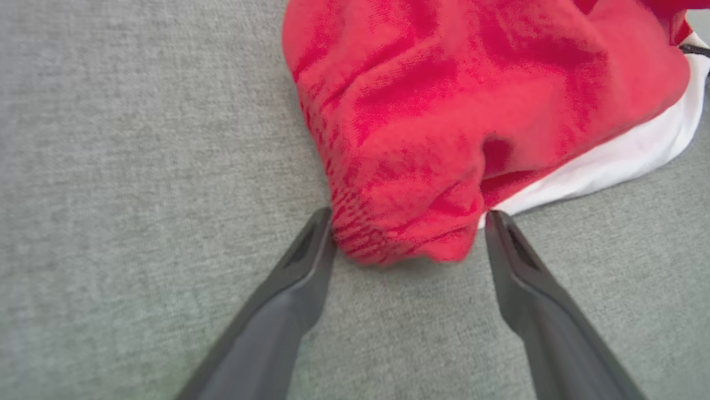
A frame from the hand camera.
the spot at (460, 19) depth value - 96 millimeters
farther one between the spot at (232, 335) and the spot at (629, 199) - the spot at (629, 199)
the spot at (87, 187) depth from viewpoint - 93 millimeters
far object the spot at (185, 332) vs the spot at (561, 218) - the spot at (561, 218)
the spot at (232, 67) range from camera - 116 millimeters
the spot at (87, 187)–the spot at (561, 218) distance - 144 millimeters
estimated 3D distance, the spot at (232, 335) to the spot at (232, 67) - 81 millimeters
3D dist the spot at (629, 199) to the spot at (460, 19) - 109 millimeters
